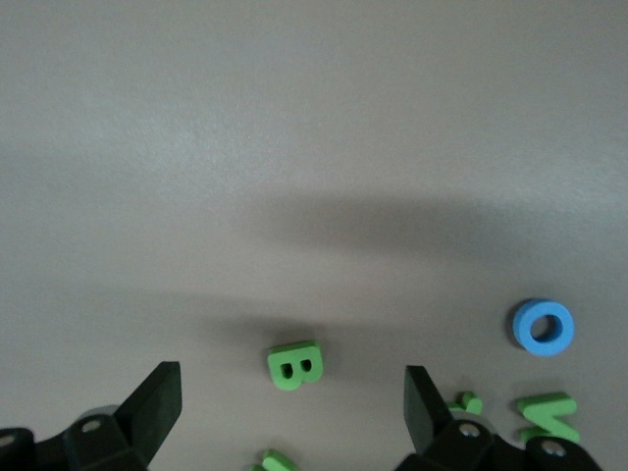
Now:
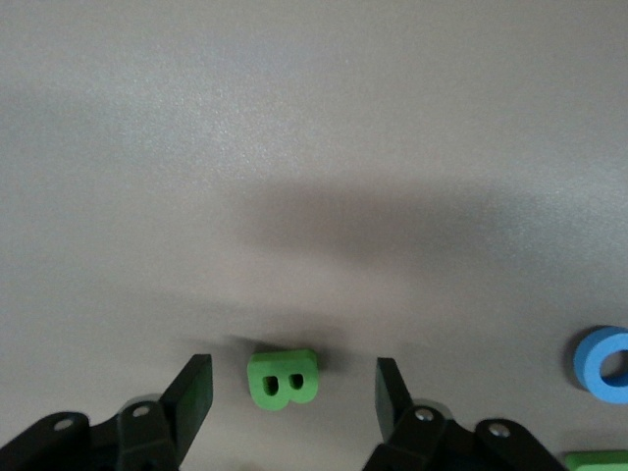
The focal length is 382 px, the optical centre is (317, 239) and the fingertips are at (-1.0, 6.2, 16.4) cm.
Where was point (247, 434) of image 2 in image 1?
[272, 411]
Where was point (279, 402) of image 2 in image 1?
[294, 383]
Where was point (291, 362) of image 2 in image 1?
[301, 351]
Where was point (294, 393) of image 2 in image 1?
[305, 375]
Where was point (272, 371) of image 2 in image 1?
[287, 359]
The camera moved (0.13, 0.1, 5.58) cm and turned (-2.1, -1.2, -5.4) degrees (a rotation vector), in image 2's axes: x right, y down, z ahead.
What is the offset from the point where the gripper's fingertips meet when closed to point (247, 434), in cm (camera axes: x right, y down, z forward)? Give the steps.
In image 1: (272, 411)
Lens distortion: small
Without the rotation = (272, 411) rotated by (2.1, 1.2, 5.4) degrees = (266, 390)
Disparity in y = 390 - 434 = -44 px
Pixels from centre = 390 - 239 = 151 px
Depth = (focal length × move down - pixels from centre × move ahead) / disparity = (382 × 0.1 - 151 × 5.58) / (-44) = (38.2 - 842.58) / (-44) = -804.38 / (-44) = 18.3 cm
Right of the camera = (x - centre x) × depth / focal length = (247 - 317) × 18.3 / 382 = -3.4 cm
Down from the camera = (y - centre y) × depth / focal length = (434 - 239) × 18.3 / 382 = 9.3 cm
Offset = (right, down, depth) - fingertips = (-3.4, 9.3, 18.3) - (-1.0, 6.2, 16.4) = (-2.4, 3.1, 1.9) cm
If I closed now, would that point be between the fingertips? no
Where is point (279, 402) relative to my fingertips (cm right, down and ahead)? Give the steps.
In image 1: (294, 383)
Lens distortion: small
Without the rotation = (294, 383) rotated by (2.1, 1.2, 5.4) degrees = (290, 365)
Disparity in y = 365 - 402 = -37 px
Pixels from centre = 365 - 239 = 126 px
Depth = (focal length × move down - pixels from centre × move ahead) / disparity = (382 × 0.1 - 126 × 5.58) / (-37) = (38.2 - 703.08) / (-37) = -664.88 / (-37) = 18.0 cm
Right of the camera = (x - centre x) × depth / focal length = (279 - 317) × 18.0 / 382 = -1.8 cm
Down from the camera = (y - centre y) × depth / focal length = (402 - 239) × 18.0 / 382 = 7.7 cm
Offset = (right, down, depth) - fingertips = (-1.8, 7.7, 18.0) - (-1.0, 6.2, 16.4) = (-0.8, 1.5, 1.6) cm
If I closed now, would that point be between the fingertips? maybe
